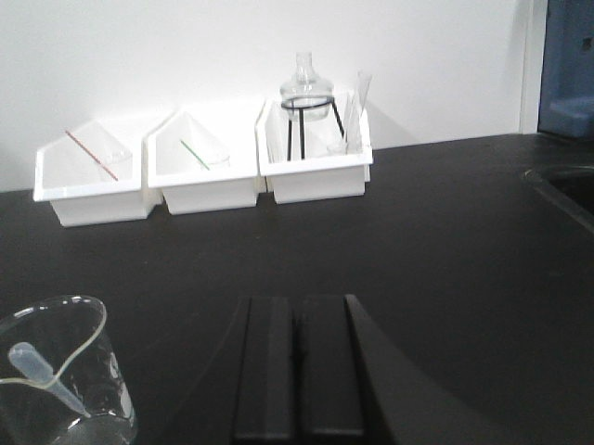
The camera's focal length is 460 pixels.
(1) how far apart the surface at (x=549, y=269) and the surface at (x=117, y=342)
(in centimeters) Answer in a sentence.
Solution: The distance of the surface at (x=549, y=269) from the surface at (x=117, y=342) is about 40 cm.
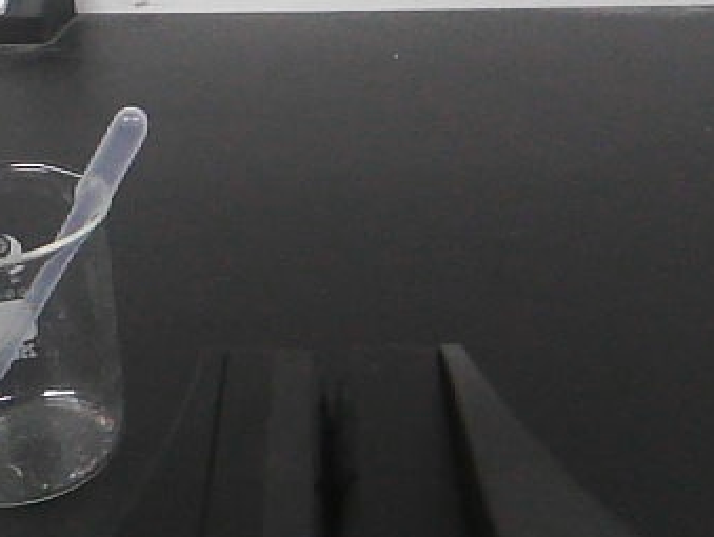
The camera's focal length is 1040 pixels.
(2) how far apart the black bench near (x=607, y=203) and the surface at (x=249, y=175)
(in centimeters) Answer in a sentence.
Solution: The distance of the black bench near (x=607, y=203) from the surface at (x=249, y=175) is about 19 cm.
